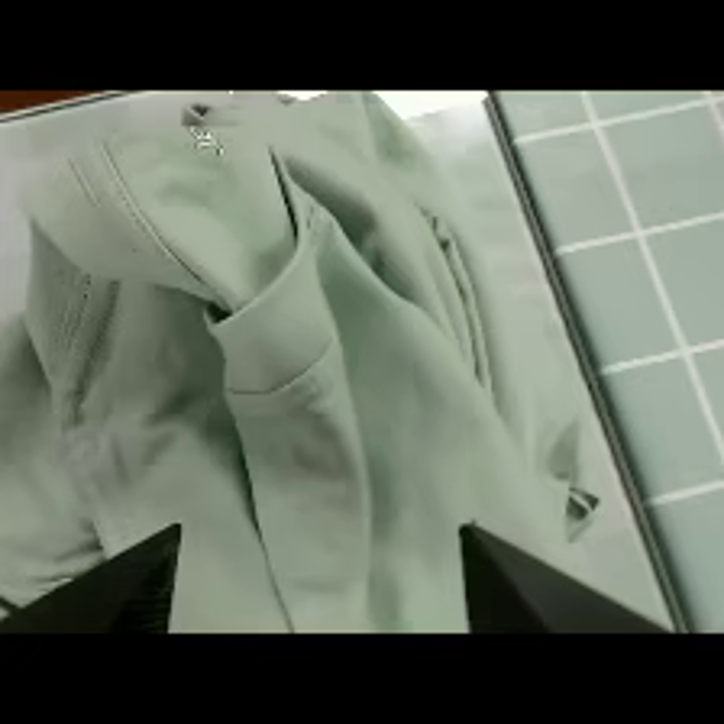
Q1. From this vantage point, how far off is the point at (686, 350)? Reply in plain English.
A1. Along the camera's viewing axis, the point at (686, 350) is 30.0 cm out.

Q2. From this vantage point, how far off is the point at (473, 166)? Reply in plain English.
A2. Along the camera's viewing axis, the point at (473, 166) is 32.6 cm out.

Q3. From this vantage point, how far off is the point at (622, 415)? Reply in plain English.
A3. Along the camera's viewing axis, the point at (622, 415) is 29.3 cm out.

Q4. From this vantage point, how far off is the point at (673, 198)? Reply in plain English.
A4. Along the camera's viewing axis, the point at (673, 198) is 32.5 cm out.

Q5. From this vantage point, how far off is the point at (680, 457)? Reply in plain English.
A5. Along the camera's viewing axis, the point at (680, 457) is 28.9 cm out.

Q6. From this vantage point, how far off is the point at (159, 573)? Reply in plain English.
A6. Along the camera's viewing axis, the point at (159, 573) is 17.3 cm out.

